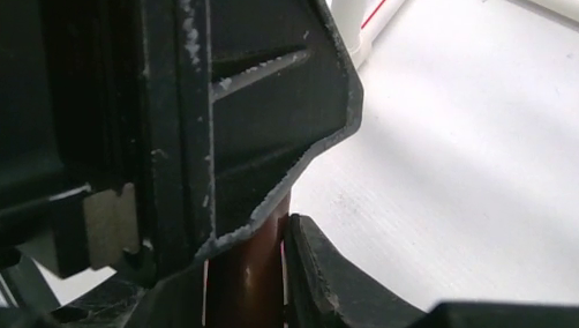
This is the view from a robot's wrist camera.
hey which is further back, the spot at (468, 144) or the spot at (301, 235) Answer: The spot at (468, 144)
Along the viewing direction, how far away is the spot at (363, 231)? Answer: Approx. 37.3 centimeters
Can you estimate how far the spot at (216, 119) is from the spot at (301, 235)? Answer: Approx. 4.7 centimeters
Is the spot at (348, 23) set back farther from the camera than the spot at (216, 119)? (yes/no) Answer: Yes
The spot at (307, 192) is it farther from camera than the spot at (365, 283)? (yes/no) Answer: Yes
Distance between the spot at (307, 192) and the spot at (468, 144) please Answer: Approx. 13.8 centimeters
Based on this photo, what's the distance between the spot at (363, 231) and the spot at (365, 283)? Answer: Approx. 28.6 centimeters
